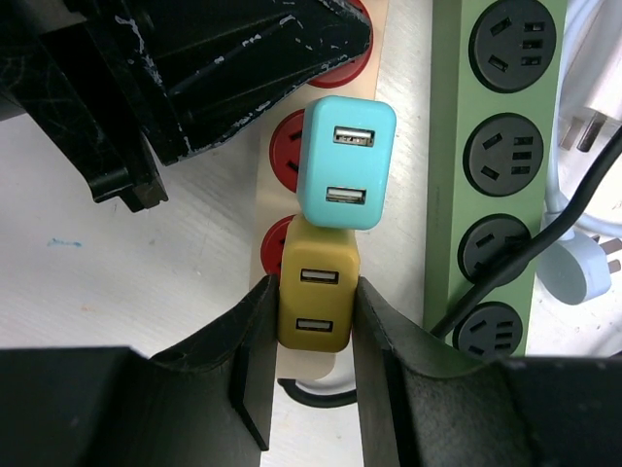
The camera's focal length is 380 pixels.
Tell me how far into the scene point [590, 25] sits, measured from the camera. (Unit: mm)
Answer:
Its depth is about 182 millimetres.
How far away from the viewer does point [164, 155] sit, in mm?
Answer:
Roughly 114 millimetres.
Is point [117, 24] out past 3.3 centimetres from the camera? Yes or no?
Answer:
yes
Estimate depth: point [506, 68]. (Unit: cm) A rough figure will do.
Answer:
Estimated at 16 centimetres.
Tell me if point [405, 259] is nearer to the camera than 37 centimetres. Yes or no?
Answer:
yes
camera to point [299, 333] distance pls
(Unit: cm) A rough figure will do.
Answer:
Close to 9 centimetres.
